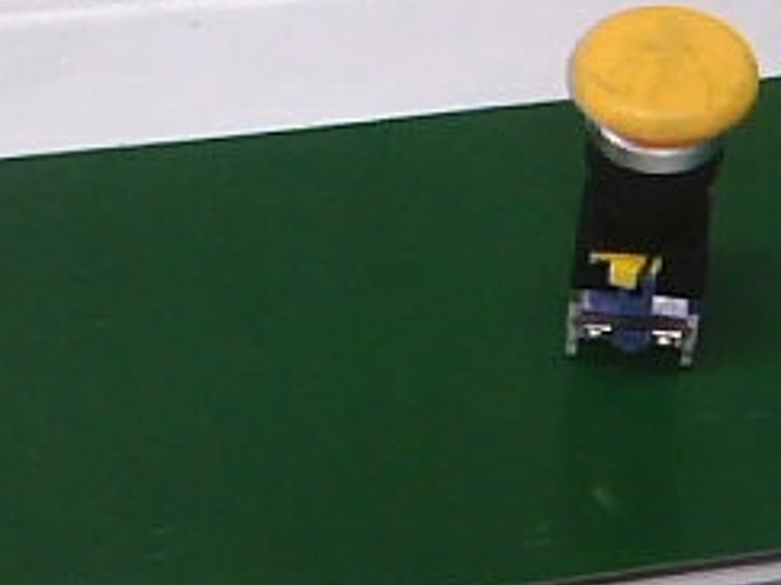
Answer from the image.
estimated width of the yellow button @ [660, 72] (cm) = 4
camera range to the green conveyor belt @ [11, 409] (cm) = 36
range the green conveyor belt @ [11, 409] to the yellow button @ [660, 72] (cm) = 16
